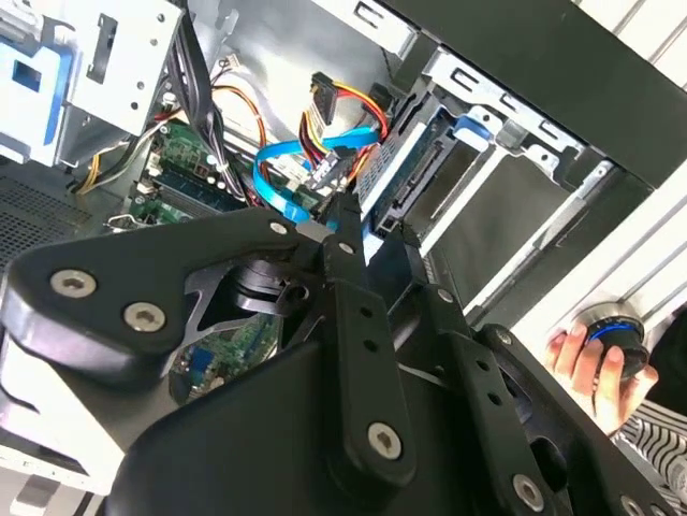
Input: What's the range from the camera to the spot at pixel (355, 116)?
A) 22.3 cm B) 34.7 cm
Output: B)
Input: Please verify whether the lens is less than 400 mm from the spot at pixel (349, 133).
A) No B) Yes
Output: B)
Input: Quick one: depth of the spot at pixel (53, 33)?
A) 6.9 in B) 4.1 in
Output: A)
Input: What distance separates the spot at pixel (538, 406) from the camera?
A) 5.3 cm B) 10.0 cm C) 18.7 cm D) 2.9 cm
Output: B)
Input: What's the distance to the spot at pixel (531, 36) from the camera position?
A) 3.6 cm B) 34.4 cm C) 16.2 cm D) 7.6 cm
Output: C)
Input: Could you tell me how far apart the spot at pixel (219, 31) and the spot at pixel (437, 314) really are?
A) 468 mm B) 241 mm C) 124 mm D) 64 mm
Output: B)
